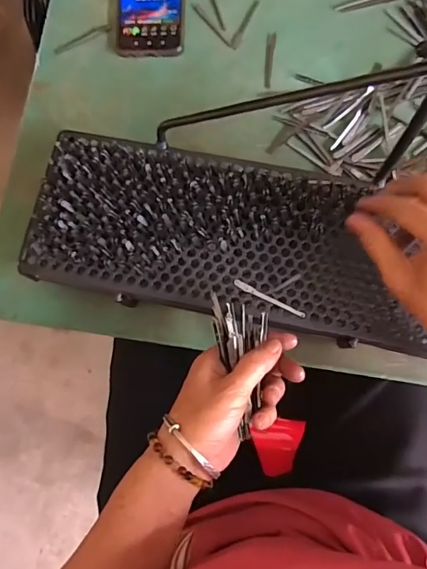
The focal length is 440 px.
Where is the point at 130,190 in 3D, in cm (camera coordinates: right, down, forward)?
(-7.3, -8.4, 40.0)

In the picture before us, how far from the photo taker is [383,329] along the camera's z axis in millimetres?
370

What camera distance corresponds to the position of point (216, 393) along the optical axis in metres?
0.318

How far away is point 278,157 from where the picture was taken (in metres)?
0.476

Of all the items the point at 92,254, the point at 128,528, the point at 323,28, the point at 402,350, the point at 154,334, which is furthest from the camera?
the point at 323,28

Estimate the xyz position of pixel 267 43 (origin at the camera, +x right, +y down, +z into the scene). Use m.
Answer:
(0.062, -0.273, 0.501)

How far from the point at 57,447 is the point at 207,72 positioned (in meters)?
0.892

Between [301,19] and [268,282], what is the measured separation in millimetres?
325

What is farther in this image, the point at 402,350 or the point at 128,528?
the point at 402,350

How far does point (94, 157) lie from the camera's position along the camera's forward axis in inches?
16.19

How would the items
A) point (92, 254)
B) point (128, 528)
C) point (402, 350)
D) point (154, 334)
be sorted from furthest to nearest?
point (154, 334), point (92, 254), point (402, 350), point (128, 528)

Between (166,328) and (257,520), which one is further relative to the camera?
(166,328)

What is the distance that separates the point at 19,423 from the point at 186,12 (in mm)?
970

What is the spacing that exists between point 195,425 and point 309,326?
0.133 meters

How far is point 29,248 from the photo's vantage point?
0.407 meters

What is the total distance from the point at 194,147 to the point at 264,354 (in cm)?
25.4

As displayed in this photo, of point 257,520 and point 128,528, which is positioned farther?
point 257,520

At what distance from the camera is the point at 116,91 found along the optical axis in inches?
20.41

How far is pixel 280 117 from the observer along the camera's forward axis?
1.588 feet

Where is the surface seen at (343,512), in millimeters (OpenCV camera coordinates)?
(117, 205, 383)

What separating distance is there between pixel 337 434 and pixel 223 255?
24.4 cm

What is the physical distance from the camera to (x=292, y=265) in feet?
1.267

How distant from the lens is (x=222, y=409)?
1.026ft
